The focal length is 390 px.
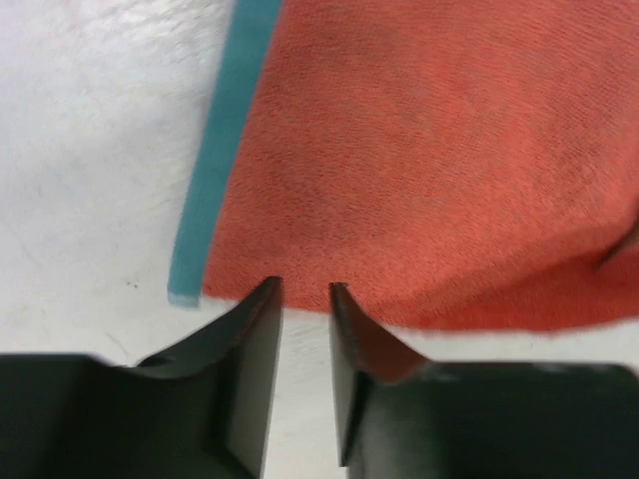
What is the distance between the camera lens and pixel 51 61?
121mm

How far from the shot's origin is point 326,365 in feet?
0.71

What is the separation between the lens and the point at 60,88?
0.411 ft

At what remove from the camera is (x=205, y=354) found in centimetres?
7.8

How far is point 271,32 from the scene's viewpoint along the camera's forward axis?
0.12 meters

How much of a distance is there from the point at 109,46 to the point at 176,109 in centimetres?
2.6

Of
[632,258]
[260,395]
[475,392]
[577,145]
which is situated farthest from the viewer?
[632,258]

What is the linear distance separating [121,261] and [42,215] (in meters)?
0.03

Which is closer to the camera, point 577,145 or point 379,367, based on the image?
point 379,367

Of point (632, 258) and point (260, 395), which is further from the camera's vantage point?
point (632, 258)

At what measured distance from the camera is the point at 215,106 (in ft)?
0.44

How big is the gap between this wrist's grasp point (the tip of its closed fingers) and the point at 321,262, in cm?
2.9

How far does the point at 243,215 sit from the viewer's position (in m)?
0.16

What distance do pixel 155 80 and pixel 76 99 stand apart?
27mm

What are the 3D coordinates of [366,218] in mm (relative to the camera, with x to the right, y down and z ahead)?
(21, -11, 166)

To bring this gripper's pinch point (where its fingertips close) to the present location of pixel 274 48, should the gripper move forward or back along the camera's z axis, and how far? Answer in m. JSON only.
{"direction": "back", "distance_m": 0.023}

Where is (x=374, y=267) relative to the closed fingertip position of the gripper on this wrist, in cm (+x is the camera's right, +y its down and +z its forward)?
(3.1, -0.6, 3.2)

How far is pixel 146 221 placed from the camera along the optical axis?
0.15 metres

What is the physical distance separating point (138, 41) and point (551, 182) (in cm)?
16.8

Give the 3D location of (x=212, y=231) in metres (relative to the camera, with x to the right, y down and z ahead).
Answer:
(-0.043, -0.005, 0.161)

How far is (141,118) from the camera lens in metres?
0.13

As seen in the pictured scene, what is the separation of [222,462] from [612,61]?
7.10 inches

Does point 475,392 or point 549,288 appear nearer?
point 475,392

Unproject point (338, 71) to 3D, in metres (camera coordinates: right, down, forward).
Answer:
(0.007, -0.059, 0.133)

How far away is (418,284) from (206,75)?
13.0cm

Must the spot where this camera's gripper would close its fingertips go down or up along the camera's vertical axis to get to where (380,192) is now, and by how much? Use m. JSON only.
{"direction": "up", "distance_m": 0.038}

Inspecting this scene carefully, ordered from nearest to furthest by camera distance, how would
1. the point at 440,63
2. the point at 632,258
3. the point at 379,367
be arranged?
the point at 379,367, the point at 440,63, the point at 632,258
